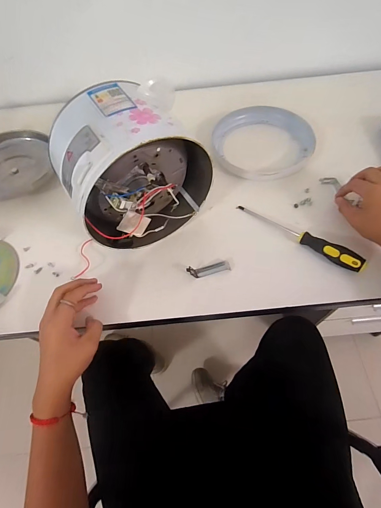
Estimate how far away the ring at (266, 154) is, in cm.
60.2
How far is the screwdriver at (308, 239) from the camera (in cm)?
48.5
